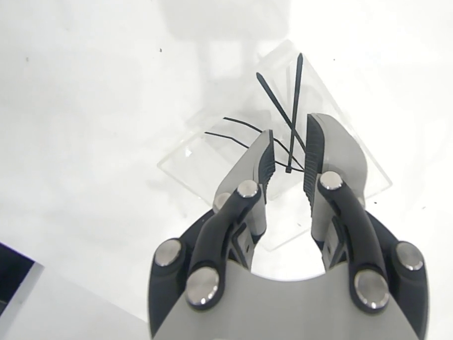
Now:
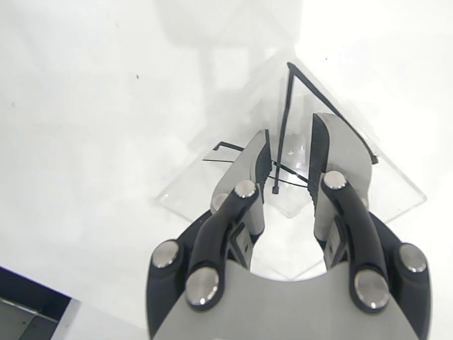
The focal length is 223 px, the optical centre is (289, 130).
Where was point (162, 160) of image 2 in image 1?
[165, 132]
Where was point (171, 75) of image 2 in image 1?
[186, 55]
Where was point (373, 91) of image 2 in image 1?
[358, 88]
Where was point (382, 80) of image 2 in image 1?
[366, 79]
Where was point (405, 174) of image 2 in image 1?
[378, 162]
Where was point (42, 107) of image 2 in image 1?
[57, 71]
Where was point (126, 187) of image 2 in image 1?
[127, 156]
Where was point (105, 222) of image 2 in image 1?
[99, 189]
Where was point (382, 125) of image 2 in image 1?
[362, 117]
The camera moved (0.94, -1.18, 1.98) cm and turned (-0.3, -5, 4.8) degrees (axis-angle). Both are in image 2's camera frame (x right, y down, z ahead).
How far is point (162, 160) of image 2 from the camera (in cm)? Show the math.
Match in image 1: (165, 132)
Lens distortion: small
With the camera's turn undone = (165, 132) rotated by (0.3, 5, -4.8) degrees = (190, 140)
Disparity in x = 190 - 162 = 28 px
Pixels from centre = 190 - 289 = -99 px
Depth = (focal length * move right - pixels from centre * move ahead) / disparity = (223 * 0.94 - (-99) * 1.98) / 28 = (209.62 - (-196.02)) / 28 = 405.64 / 28 = 14.5 cm
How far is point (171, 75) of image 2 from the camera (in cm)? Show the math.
Match in image 1: (186, 55)
Lens distortion: small
With the camera's turn undone = (186, 55) rotated by (0.3, 5, -4.8) degrees = (203, 64)
Disparity in x = 203 - 171 = 32 px
Pixels from centre = 203 - 289 = -86 px
Depth = (focal length * move right - pixels from centre * move ahead) / disparity = (223 * 0.94 - (-86) * 1.98) / 32 = (209.62 - (-170.28)) / 32 = 379.9 / 32 = 11.9 cm
